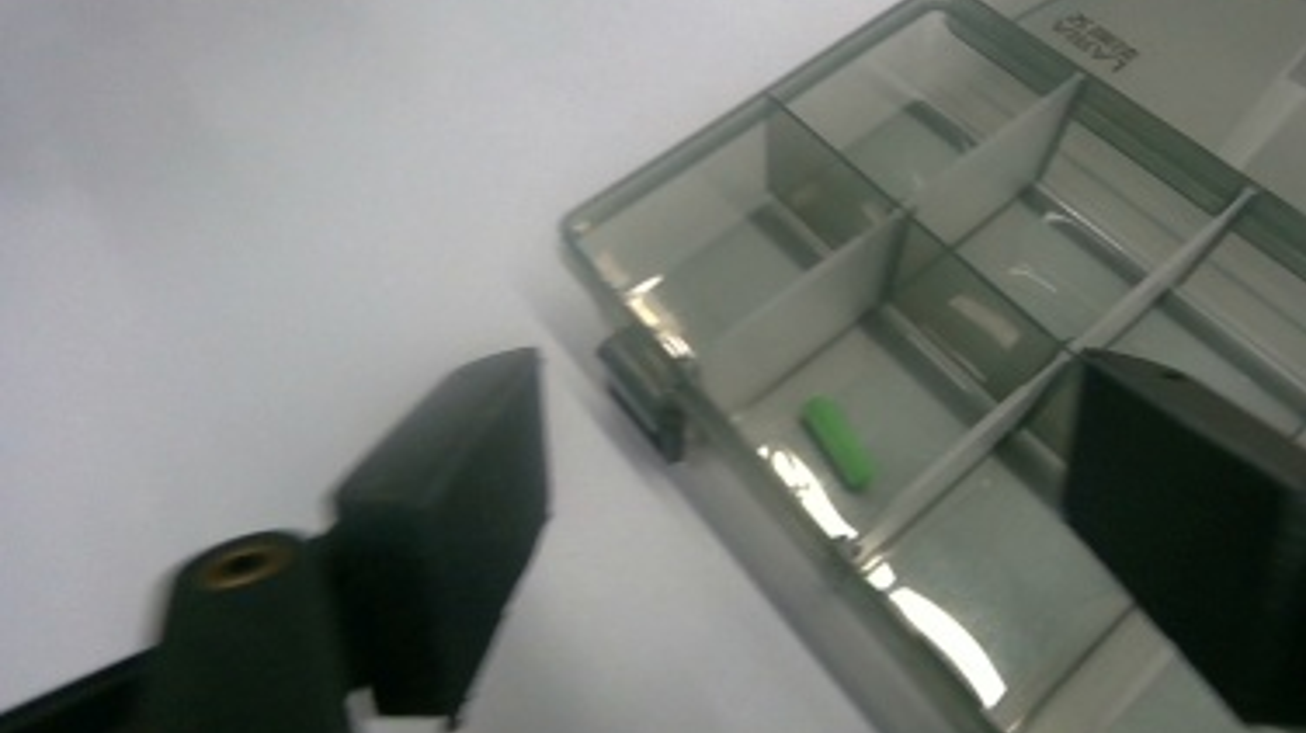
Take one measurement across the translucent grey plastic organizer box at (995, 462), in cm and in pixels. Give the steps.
Actual size: about 14.5 cm
Edges: (801, 625), (1299, 209)
Apparent size = sqrt((1299 - 801)^2 + (625 - 209)^2) = 649 px
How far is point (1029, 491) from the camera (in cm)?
18.2
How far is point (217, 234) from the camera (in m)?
0.232
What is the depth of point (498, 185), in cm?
23.4
